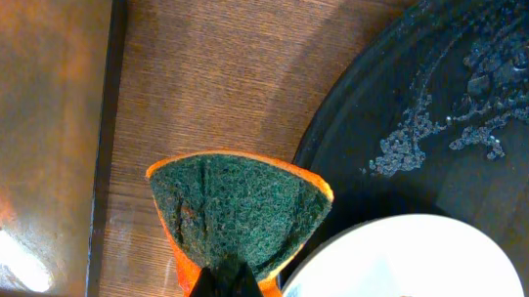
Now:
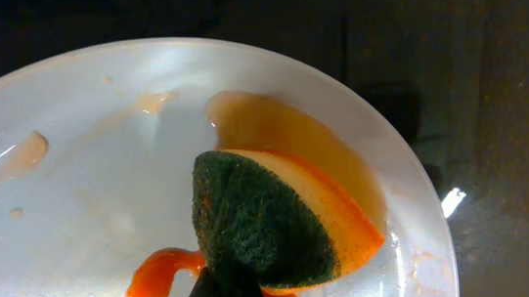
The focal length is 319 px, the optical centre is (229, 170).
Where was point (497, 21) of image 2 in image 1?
out of view
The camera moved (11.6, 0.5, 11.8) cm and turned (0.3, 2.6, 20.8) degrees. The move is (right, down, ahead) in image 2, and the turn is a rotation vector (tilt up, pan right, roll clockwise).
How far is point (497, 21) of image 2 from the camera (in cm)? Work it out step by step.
In image 1: out of view, so can't triangulate
Estimated depth ≈ 11.2 cm
